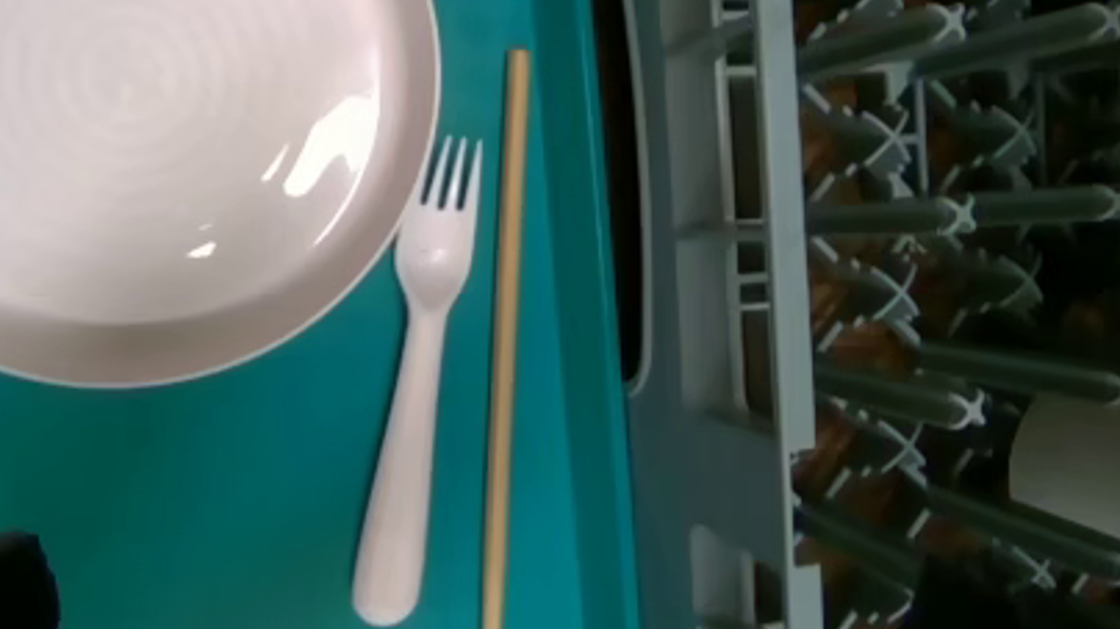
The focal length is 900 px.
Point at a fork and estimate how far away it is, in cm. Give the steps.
Position in the image: (436, 242)
Endpoints: (375, 625), (450, 140)
Size in pixels = sqrt((450 - 375)**2 + (625 - 140)**2) = 491 px
Real size ~ 15.9 cm
Distance from the camera = focal length * real size / size in pixels = 900 * 15.9 / 491 = 29.1 cm
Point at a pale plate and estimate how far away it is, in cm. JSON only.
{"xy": [90, 37], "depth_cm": 26.9}
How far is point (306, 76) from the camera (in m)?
0.284
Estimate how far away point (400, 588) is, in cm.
29.1
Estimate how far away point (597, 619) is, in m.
0.312
